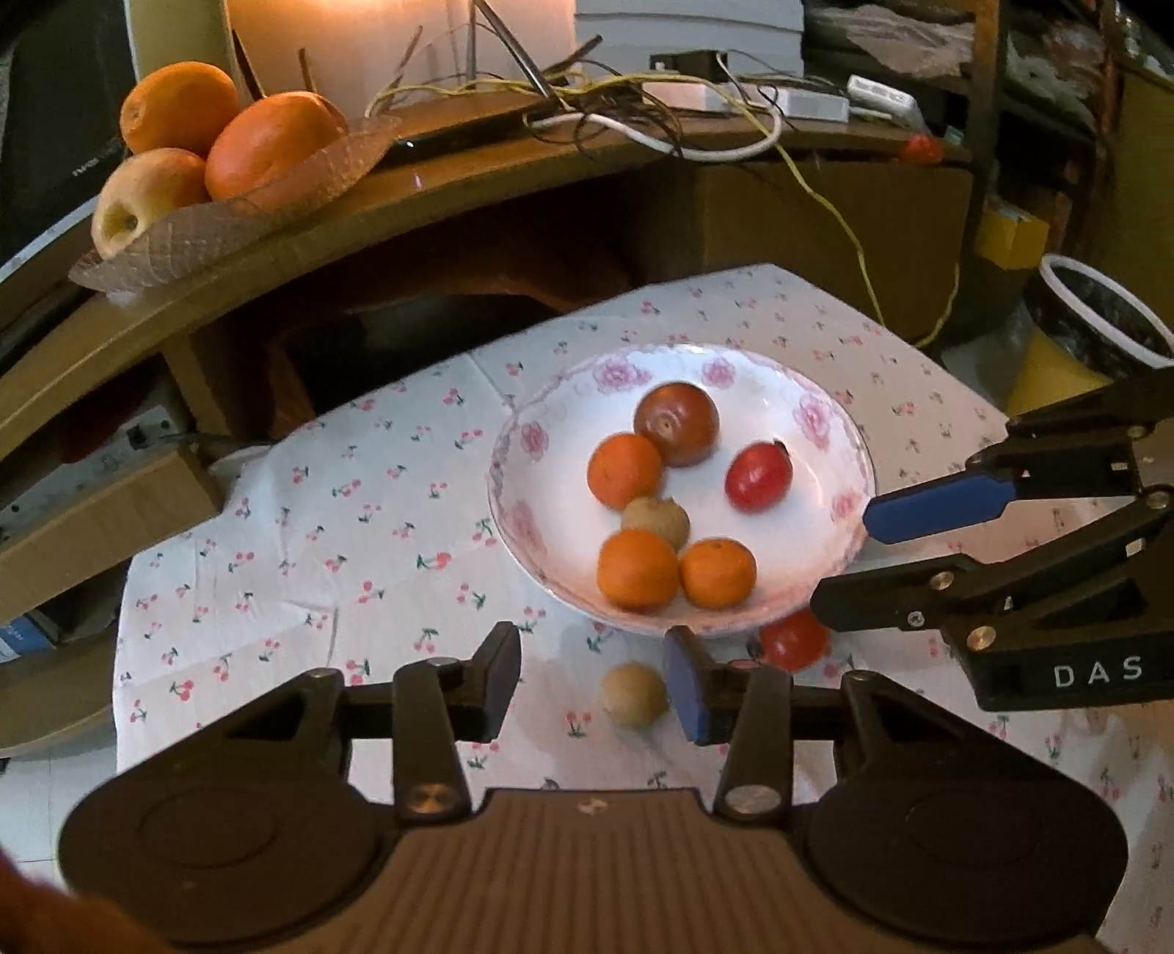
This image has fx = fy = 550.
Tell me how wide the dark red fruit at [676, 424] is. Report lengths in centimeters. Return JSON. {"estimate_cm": 4.2}
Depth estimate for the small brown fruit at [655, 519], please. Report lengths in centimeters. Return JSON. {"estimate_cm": 23.1}
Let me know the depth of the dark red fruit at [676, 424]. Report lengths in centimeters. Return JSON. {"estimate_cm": 25.6}
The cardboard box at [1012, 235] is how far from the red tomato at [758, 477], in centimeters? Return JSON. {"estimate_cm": 102.9}
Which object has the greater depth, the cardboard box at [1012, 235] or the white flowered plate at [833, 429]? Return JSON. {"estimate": "cardboard box"}
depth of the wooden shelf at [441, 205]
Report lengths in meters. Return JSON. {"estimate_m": 0.287}
